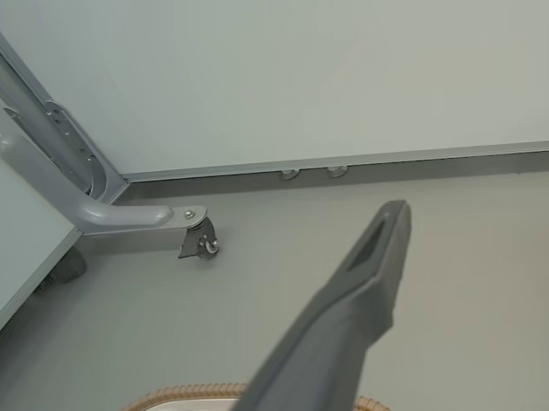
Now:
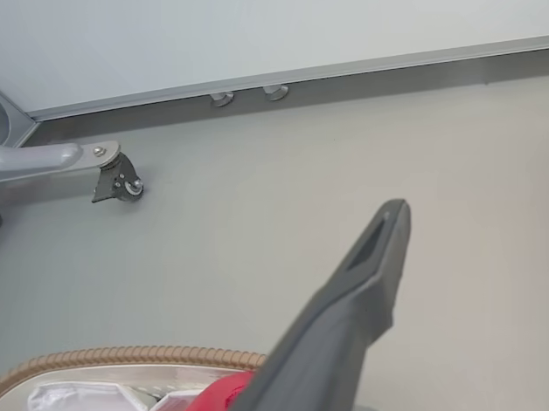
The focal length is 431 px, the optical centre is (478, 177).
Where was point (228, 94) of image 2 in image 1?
[296, 171]
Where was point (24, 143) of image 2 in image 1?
[116, 201]
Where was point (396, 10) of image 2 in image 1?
[450, 114]
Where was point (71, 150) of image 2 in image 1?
[164, 211]
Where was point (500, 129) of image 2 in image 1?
[530, 215]
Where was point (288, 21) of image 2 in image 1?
[360, 118]
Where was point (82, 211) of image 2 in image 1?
[164, 265]
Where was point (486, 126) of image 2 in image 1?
[518, 212]
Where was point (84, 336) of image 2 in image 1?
[162, 377]
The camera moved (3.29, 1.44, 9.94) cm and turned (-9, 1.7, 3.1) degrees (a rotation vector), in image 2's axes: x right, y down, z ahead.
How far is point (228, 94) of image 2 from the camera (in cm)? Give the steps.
In image 1: (296, 171)
Lens distortion: small
Corrected for the turn = (296, 171) rotated by (9, -1.7, -3.1) degrees = (276, 113)
Shift in x = 276 - 228 = 48 px
Pixels from centre = 276 - 478 = -202 px
Depth = (focal length × move right - pixels from centre × move ahead) / shift = (431 × 3.29 - (-202) × 9.94) / 48 = (1417.99 - (-2007.88)) / 48 = 3425.87 / 48 = 71.4 cm
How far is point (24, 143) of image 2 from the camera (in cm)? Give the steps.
In image 1: (116, 201)
Lens distortion: too large to triangulate
Depth by eye ≈ 65.6 cm
